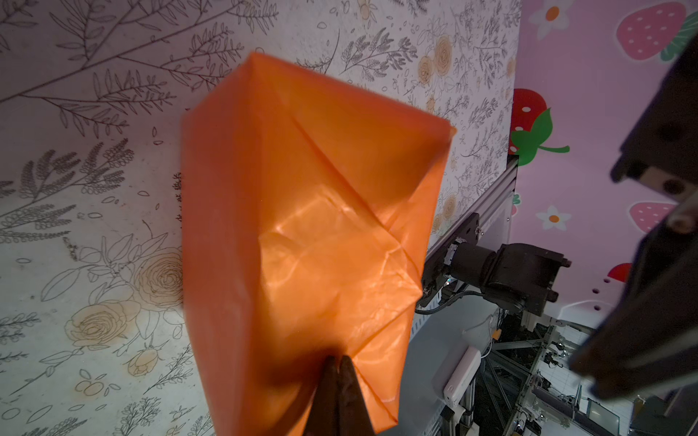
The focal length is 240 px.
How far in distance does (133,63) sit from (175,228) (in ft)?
0.28

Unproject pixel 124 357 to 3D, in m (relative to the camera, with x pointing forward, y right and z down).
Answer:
(0.157, -0.139, 0.079)

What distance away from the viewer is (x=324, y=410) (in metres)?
0.07

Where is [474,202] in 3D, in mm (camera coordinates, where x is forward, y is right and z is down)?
(454, 249, -42)

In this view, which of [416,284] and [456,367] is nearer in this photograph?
[416,284]

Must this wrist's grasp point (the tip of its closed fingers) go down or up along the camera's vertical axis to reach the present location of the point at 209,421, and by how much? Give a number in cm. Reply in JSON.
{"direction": "down", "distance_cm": 10.4}

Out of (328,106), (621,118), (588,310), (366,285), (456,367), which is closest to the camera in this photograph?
(328,106)

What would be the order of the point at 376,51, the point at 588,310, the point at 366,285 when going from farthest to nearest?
the point at 588,310 > the point at 376,51 > the point at 366,285

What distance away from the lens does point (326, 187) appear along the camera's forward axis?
66mm

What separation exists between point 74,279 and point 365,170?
170 mm

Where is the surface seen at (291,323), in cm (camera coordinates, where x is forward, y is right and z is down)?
(7.5, -1.5, 2.8)

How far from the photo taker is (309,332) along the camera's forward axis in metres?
0.08

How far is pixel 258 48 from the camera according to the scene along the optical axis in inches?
6.45

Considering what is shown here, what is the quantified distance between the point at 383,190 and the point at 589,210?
0.65 metres

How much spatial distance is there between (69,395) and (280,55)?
239 mm

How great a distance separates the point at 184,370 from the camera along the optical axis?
0.600ft

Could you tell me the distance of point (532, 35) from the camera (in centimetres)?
43.9

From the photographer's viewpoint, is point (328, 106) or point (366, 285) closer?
point (328, 106)

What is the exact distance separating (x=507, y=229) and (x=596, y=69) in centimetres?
32.5

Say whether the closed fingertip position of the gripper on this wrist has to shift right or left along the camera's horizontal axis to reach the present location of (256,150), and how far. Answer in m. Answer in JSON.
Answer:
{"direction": "left", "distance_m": 0.021}

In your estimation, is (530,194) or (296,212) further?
(530,194)

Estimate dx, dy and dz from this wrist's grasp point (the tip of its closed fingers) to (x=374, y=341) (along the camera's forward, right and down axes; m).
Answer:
(0.000, 0.013, -0.008)

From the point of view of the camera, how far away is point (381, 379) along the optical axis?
0.337 feet

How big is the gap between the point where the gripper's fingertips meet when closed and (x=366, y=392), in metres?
0.02

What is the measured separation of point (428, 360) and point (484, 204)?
310mm

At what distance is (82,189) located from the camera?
0.415 feet

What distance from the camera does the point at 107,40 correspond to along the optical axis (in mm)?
120
